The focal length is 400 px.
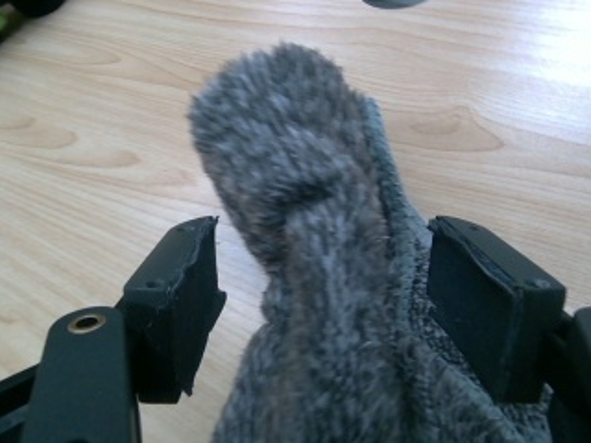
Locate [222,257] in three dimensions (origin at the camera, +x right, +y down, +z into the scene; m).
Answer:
(-0.031, 0.015, 0.171)

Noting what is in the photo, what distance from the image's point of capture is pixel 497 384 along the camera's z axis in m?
0.069

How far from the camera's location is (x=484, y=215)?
155 millimetres

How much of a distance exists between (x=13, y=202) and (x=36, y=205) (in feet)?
0.054

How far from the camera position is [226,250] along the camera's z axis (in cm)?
17.2

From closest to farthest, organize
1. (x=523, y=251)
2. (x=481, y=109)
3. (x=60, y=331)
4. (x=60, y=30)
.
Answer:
(x=60, y=331), (x=523, y=251), (x=481, y=109), (x=60, y=30)

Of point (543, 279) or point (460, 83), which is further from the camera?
point (460, 83)

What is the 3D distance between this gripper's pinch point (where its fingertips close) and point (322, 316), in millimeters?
34

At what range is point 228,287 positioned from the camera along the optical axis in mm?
164

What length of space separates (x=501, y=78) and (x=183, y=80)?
6.62 inches

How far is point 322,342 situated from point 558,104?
0.160 metres

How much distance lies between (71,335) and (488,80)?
19.4 cm

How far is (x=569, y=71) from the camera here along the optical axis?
179mm

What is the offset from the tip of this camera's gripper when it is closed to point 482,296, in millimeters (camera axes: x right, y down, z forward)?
(26, 7, -40)

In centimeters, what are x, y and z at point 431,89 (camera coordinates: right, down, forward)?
(6.4, -6.3, 19.0)

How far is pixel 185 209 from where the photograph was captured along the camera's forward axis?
0.187m

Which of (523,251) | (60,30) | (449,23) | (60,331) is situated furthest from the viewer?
(60,30)

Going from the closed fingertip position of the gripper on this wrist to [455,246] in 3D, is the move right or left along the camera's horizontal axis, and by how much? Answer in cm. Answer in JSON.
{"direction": "right", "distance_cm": 2.4}

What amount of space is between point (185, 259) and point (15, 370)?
142 millimetres

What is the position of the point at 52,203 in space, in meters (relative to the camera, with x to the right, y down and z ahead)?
(-0.127, -0.009, 0.208)

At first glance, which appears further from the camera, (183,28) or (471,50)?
(183,28)

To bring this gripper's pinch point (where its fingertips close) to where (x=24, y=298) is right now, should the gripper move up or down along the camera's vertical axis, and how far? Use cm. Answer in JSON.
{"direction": "down", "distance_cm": 2.9}

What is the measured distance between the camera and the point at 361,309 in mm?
82

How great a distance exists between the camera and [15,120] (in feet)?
0.818

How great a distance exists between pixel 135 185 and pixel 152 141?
0.092ft

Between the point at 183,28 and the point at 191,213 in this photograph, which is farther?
the point at 183,28

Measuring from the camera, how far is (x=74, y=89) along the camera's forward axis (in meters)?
0.252
